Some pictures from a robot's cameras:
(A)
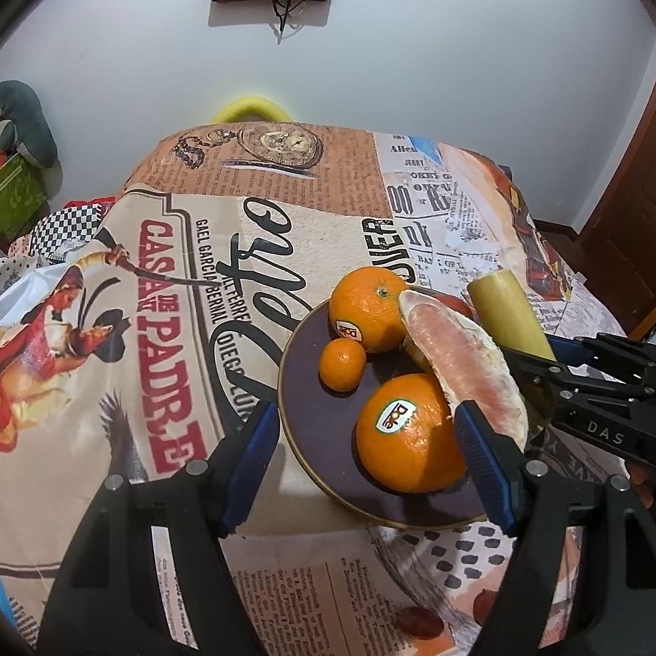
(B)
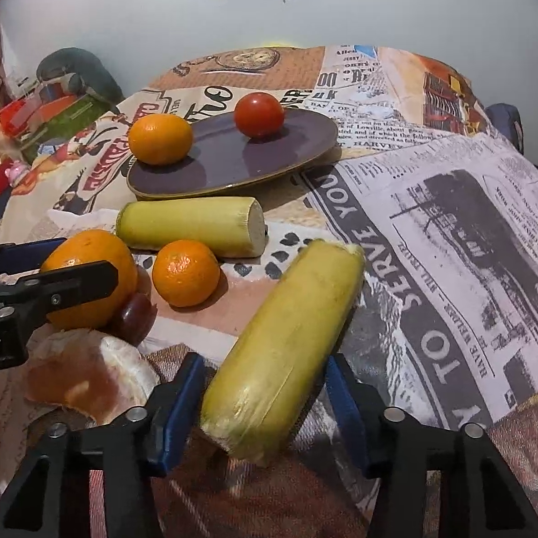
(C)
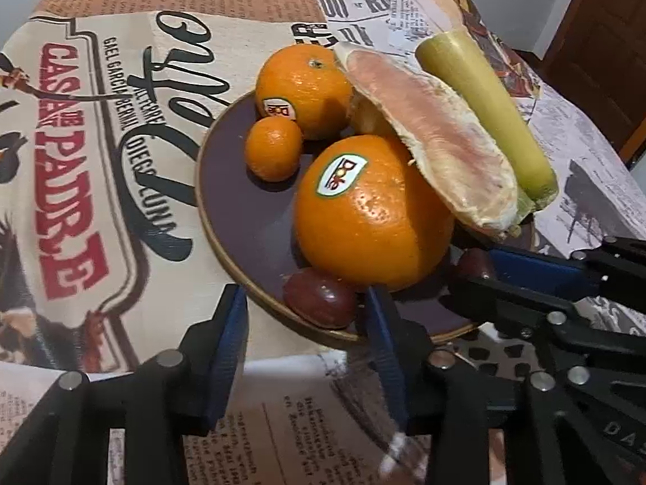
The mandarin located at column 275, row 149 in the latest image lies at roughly 16.8cm from the camera.
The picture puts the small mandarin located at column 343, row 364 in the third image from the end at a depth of 18.7cm.
